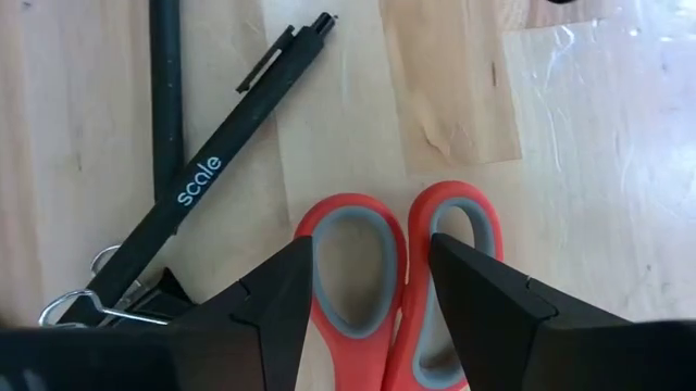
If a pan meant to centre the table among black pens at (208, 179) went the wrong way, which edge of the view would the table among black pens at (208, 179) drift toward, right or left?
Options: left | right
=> left
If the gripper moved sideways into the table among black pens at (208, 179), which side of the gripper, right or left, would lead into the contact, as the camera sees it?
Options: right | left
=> left
